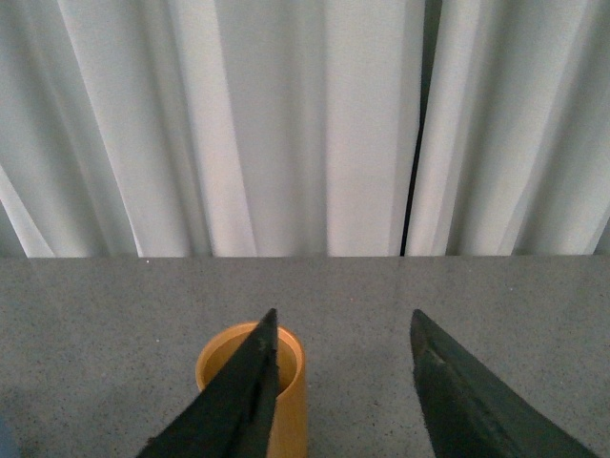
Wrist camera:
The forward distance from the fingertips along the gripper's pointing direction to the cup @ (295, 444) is 10 cm.
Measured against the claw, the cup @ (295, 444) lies left.
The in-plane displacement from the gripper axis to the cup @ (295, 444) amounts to 2 cm to the left and 22 cm down.
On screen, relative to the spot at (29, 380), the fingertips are higher.
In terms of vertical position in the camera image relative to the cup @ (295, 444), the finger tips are further up.
